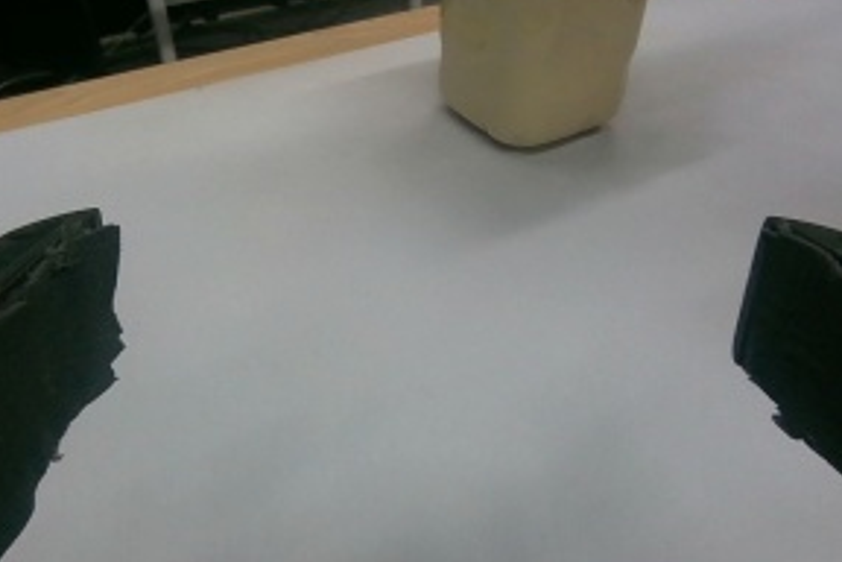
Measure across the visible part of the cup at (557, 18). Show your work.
True size: about 9.8 cm
Opposite edges: (443, 13), (641, 22)
Apparent size = sqrt((641 - 443)^2 + (22 - 13)^2) = 198 px
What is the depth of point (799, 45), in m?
0.433
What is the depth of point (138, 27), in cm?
187.5
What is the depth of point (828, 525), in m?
0.177
